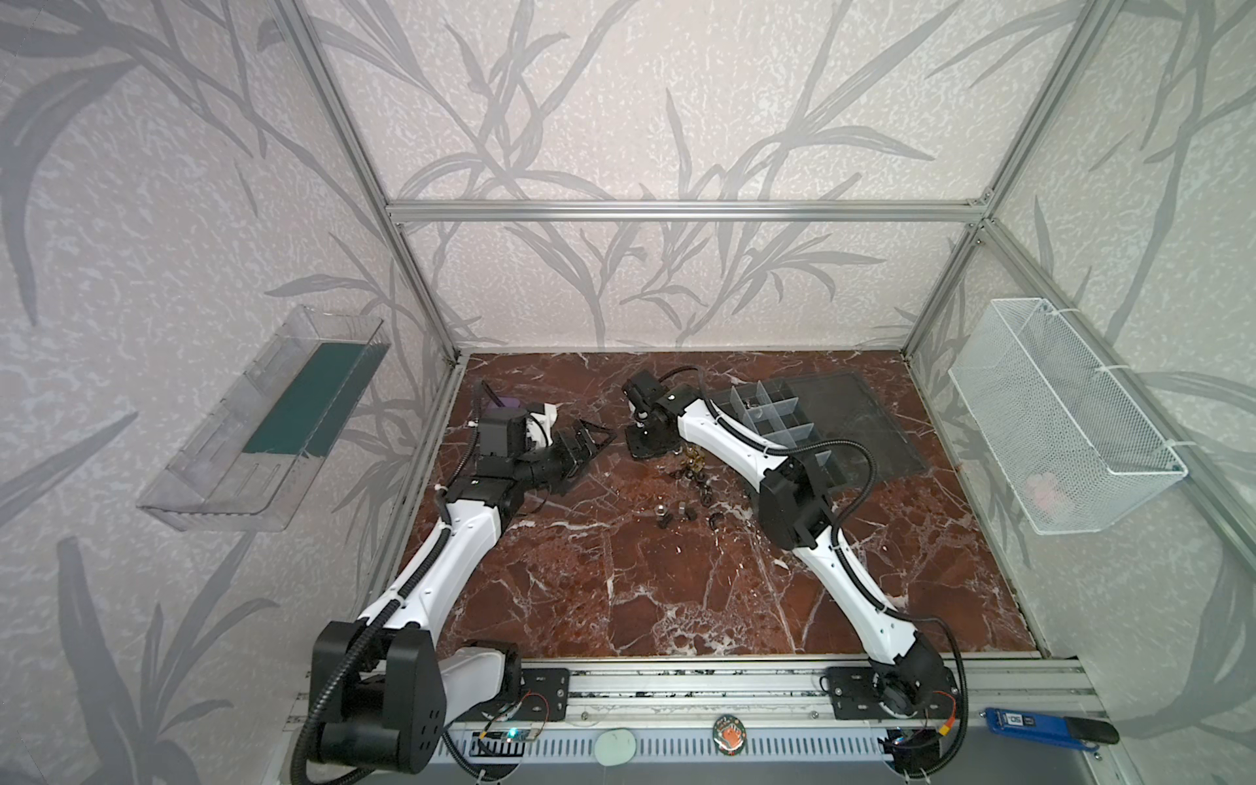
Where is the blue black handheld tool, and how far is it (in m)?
(1074, 732), 0.743 m
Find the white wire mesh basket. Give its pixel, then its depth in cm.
(1072, 466), 77.6 cm
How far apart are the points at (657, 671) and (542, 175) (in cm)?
91.5
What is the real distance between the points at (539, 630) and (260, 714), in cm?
39.1
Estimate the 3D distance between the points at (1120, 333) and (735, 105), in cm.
70.3
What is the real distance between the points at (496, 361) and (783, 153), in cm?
80.9
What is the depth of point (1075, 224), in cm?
79.4
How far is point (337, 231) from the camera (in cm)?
85.9
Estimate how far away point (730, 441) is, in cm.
70.3
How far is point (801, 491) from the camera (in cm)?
69.0
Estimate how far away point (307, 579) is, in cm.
78.1
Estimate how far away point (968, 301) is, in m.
1.066
